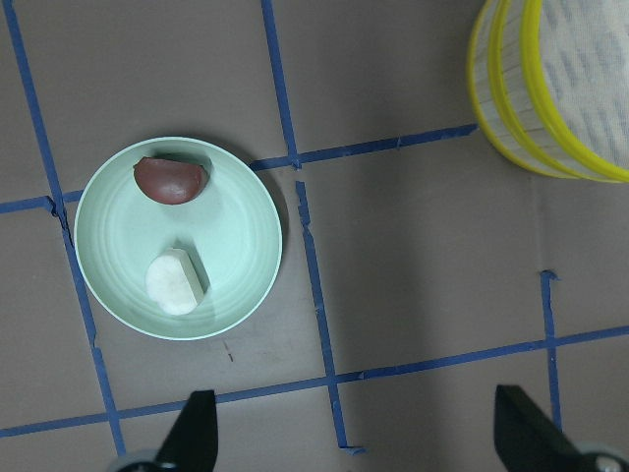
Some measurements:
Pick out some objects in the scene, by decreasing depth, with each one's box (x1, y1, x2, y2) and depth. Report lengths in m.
- light green plate: [75, 138, 282, 340]; 0.461 m
- dark red toy food: [134, 157, 208, 205]; 0.412 m
- yellow white mesh basket: [468, 0, 629, 182]; 0.359 m

